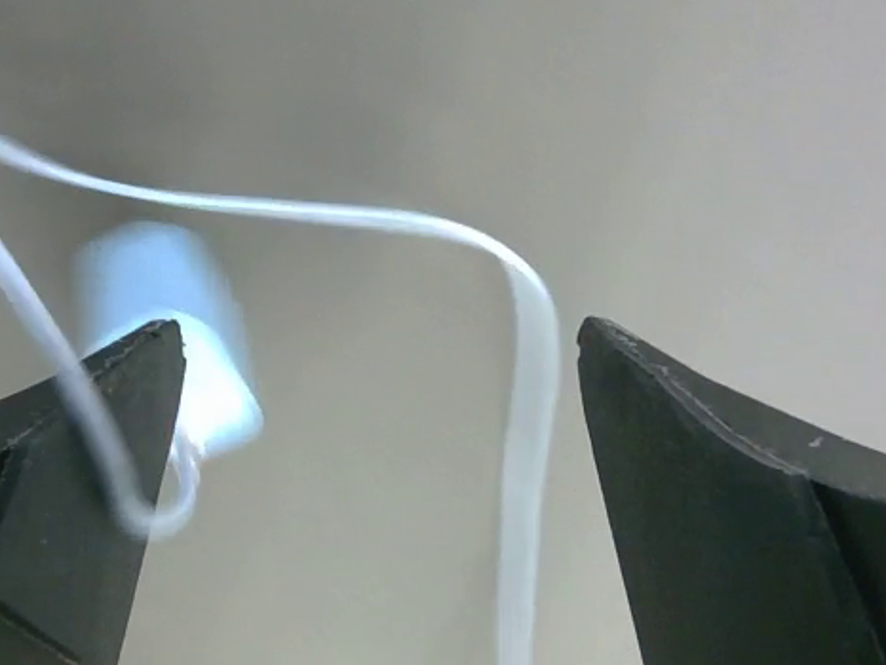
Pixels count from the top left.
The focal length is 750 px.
Is 0.2 m more than the distance from the fingertips to the plug located at (210, 390)? -> yes
